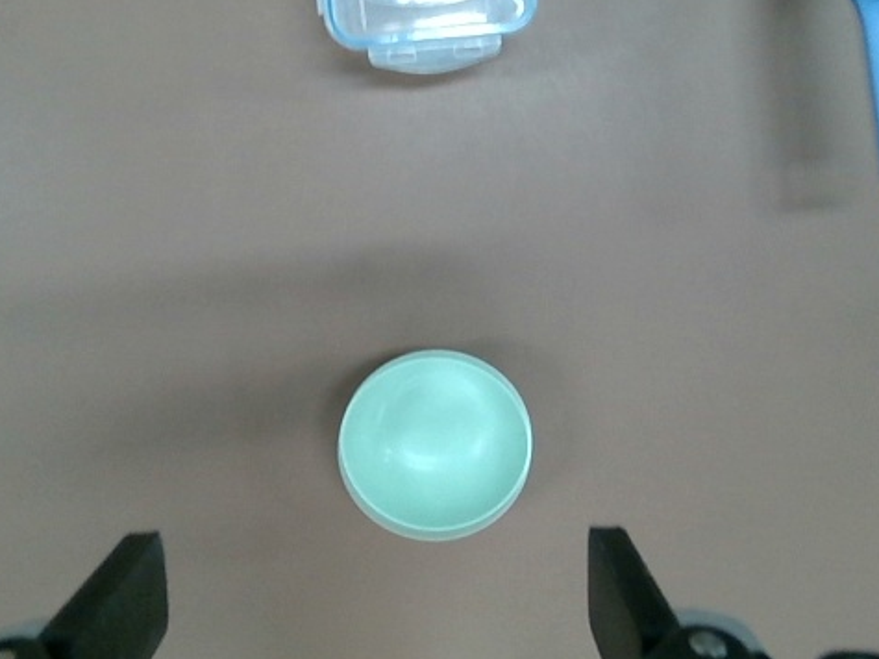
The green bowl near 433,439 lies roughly 386 millimeters from the fingertips.
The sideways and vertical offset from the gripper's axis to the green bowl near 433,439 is 21 millimeters right and 105 millimeters down.
